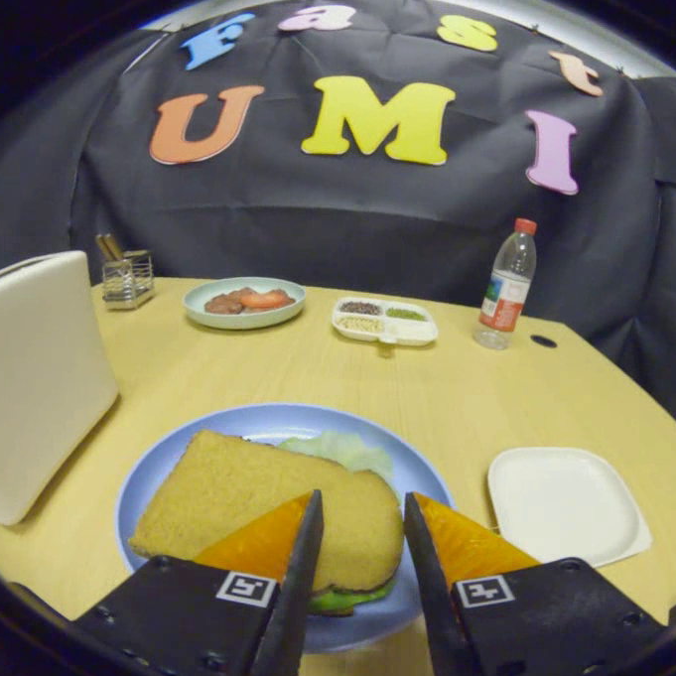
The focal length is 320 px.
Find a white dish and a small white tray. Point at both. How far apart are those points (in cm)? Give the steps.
White dish: pixel (565, 507), depth ≈ 19.6 cm
Small white tray: pixel (402, 332), depth ≈ 47.0 cm
Difference in the image plane ≈ 21.6 cm
Depth difference = 47.0 - 19.6 = 27.4 cm
Distance = sqrt(difference in the image plane^2 + depth difference^2) = sqrt(21.6^2 + 27.4^2) = 34.9 cm
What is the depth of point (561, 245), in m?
0.745
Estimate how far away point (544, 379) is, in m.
0.421
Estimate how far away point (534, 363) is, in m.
0.472
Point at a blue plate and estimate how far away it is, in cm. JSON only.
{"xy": [270, 423], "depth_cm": 23.6}
